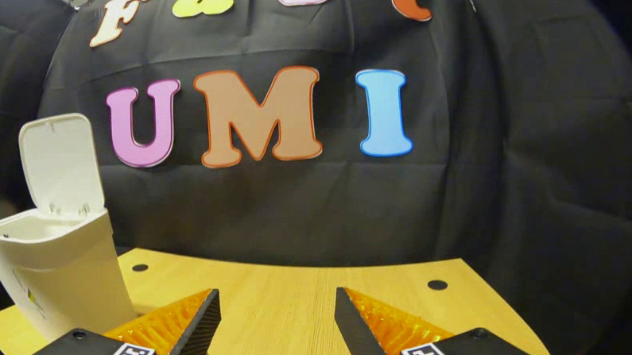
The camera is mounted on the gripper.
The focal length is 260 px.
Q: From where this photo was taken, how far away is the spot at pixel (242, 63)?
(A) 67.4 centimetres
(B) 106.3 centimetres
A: A
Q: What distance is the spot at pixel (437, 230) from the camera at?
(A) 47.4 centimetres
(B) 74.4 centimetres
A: B
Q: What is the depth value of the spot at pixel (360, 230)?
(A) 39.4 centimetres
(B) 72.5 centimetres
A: B
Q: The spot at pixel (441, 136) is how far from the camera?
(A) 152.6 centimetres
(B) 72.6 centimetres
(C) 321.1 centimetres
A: B
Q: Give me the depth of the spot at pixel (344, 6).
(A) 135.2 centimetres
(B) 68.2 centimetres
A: B
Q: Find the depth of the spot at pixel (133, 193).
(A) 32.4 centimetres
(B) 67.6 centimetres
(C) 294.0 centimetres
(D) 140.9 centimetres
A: B
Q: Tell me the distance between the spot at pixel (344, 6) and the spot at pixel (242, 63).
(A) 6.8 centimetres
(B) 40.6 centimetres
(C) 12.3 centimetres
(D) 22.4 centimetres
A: B
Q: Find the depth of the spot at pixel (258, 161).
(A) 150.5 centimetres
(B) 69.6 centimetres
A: B
